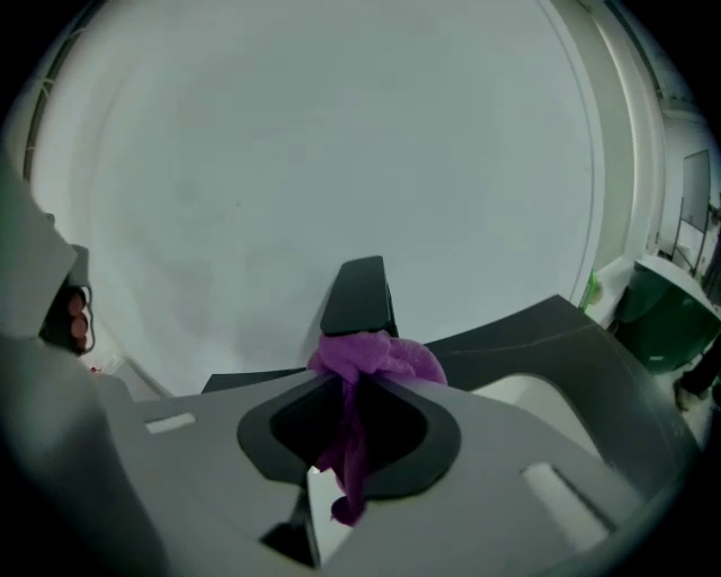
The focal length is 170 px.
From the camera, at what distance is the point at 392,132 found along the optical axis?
0.148 m

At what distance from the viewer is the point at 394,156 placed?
15.9cm

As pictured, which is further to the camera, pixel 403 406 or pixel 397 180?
pixel 397 180

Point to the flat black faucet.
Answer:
(359, 296)

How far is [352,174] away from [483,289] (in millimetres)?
233

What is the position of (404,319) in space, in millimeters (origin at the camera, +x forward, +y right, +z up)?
(212, 57, -42)

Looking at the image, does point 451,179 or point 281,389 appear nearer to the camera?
point 281,389

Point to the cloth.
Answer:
[371,360]

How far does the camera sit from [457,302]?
21.5 cm

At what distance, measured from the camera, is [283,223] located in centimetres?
17.6

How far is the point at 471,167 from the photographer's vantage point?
0.161 meters

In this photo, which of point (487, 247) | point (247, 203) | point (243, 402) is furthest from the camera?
point (487, 247)

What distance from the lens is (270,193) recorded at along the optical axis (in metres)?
0.164

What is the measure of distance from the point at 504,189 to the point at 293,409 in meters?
0.306

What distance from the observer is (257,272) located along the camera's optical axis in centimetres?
18.7

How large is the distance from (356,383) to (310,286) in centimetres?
12.8

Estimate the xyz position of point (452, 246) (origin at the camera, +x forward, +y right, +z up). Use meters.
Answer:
(0.198, 0.116, 0.051)

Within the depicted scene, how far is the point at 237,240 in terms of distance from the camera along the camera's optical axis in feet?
0.567

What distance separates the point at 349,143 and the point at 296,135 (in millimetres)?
60
